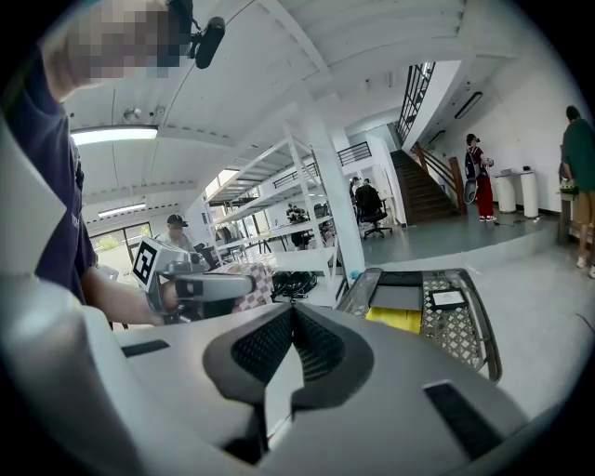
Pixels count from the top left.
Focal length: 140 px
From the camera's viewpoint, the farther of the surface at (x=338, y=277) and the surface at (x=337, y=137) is the surface at (x=337, y=137).
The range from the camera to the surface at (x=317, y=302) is 1.46 m.
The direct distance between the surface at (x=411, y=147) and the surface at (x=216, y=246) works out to 6.75 m.
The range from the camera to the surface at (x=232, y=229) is 5.95 m.
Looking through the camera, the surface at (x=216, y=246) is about 2.33 m away.
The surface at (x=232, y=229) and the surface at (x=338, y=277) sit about 5.41 m from each other.
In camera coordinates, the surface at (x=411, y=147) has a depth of 3.77 m.
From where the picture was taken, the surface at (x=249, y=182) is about 2.03 m away.
